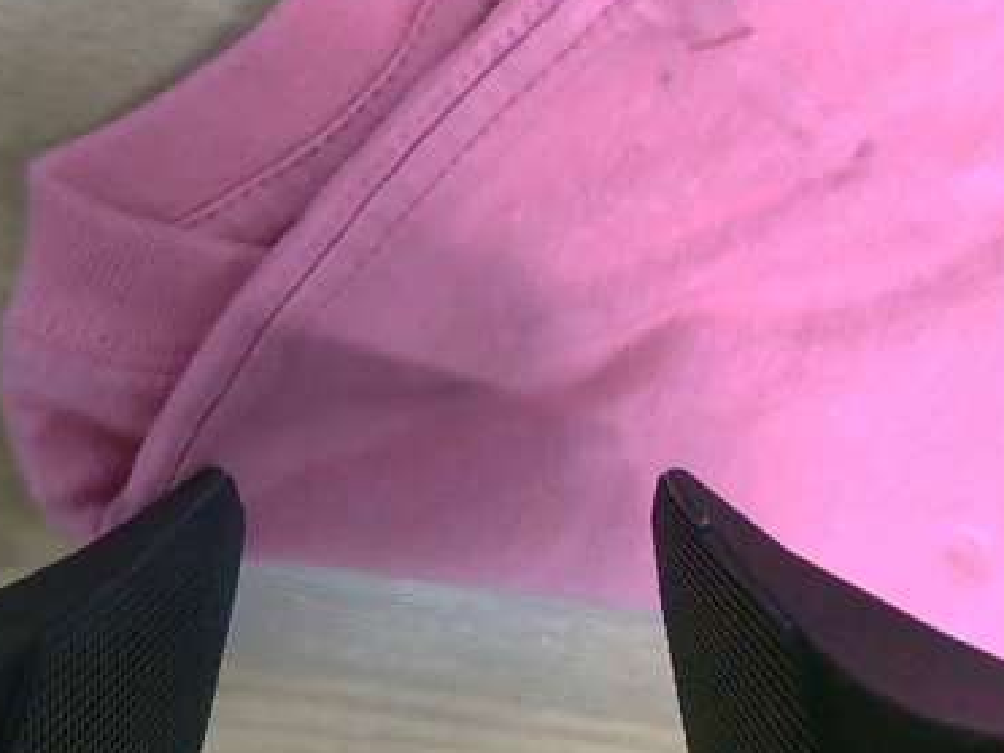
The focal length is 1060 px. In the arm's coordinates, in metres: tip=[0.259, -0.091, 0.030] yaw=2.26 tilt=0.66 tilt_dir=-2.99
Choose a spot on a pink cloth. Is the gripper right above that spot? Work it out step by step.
Pink cloth: at (811, 109)
Going straight down, the gripper lands at: (405, 434)
Error right in the image: about 0.068 m
Error up in the image: about 0.048 m
Image right, in the arm's axes = (cos(yaw), sin(yaw)) = (cos(2.26), sin(2.26)) = (-0.636, 0.772)
Image up, in the arm's axes = (-sin(yaw), cos(yaw)) = (-0.772, -0.636)
Move = error right * image right + error up * image up = 0.068 * (-0.636, 0.772) + 0.048 * (-0.772, -0.636) = (-0.080, 0.022) m
Target = tip + move = (0.259, -0.091) + (-0.080, 0.022) = (0.179, -0.069) m
Length of the move = sqrt((-0.080)^2 + 0.022^2) = 0.083 m
Lined up (within 0.02 m)? 0.083 >= 0.02, so no
